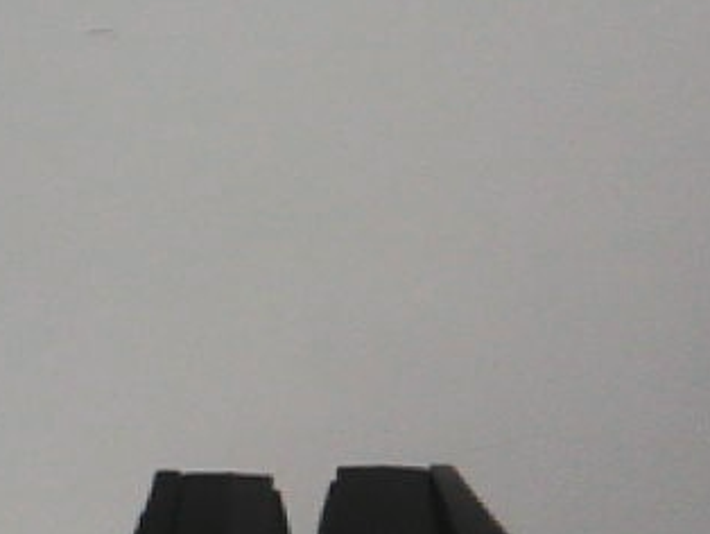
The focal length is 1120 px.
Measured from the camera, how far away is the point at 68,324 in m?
0.705

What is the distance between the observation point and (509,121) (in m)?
0.666

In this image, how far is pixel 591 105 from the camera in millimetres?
662

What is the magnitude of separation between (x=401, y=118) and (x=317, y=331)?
142 mm

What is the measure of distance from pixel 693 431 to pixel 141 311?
347 millimetres

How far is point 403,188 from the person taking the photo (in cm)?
67.7

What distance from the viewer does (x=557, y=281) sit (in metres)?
0.682

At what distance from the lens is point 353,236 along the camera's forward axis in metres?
0.684

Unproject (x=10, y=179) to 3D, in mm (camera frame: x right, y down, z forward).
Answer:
(-216, -55, 689)

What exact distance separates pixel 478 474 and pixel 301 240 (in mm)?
183

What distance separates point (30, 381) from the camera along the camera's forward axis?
2.342ft

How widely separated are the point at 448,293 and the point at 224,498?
23.14 inches

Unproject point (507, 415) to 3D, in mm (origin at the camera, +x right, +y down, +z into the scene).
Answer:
(94, 92, 699)

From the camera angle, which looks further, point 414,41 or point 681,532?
point 681,532

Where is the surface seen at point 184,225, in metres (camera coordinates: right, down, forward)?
(-0.106, -0.026, 0.688)

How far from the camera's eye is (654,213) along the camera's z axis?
0.671 m

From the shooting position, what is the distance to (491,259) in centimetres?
68.1

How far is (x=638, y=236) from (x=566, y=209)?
4.5 centimetres

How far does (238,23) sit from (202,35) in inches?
0.91
